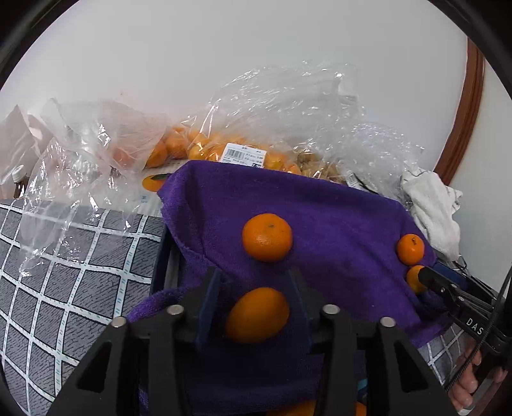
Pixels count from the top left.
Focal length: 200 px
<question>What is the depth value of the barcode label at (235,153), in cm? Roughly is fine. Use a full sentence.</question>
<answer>Measured from the camera, the barcode label at (235,153) is 26cm away.</answer>
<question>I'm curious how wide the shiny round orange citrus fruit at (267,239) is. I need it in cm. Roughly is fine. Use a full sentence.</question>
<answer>The true width of the shiny round orange citrus fruit at (267,239) is 4cm.</answer>
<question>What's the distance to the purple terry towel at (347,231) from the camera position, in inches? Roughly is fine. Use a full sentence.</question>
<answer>The distance between the lens and the purple terry towel at (347,231) is 9in.</answer>
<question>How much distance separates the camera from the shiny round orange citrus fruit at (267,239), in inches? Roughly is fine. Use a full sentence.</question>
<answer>Seen from the camera, the shiny round orange citrus fruit at (267,239) lies at a depth of 6in.</answer>
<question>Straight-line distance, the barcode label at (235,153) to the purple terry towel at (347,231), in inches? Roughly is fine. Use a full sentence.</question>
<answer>Measured in 3D, the distance from the barcode label at (235,153) to the purple terry towel at (347,231) is 7in.</answer>
